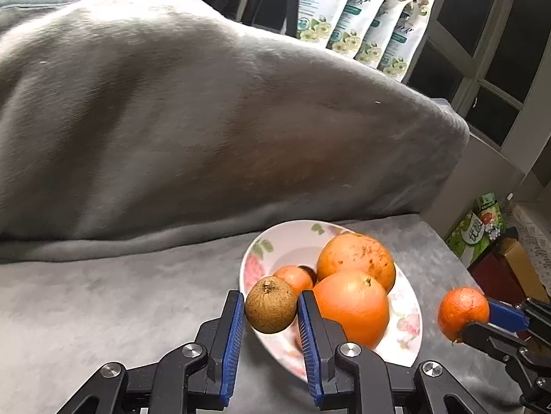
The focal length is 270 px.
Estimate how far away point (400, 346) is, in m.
0.20
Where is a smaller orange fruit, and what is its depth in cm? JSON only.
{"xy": [461, 306], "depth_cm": 14.4}
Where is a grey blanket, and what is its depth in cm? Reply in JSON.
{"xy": [105, 123], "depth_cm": 15.1}
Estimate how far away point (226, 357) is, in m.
0.08
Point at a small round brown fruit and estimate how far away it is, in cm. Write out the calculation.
Location: (270, 304)
Edge pixels: (251, 325), (290, 286)
Span in the image = √((290 − 251)² + (325 − 286)²) = 55 px
Real span ≈ 2.8 cm
Depth = focal length × real span / span in the image = 270 × 2.8 / 55 = 13.7 cm
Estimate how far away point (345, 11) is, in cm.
32.5
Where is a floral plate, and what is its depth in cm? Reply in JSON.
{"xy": [297, 243], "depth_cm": 26.8}
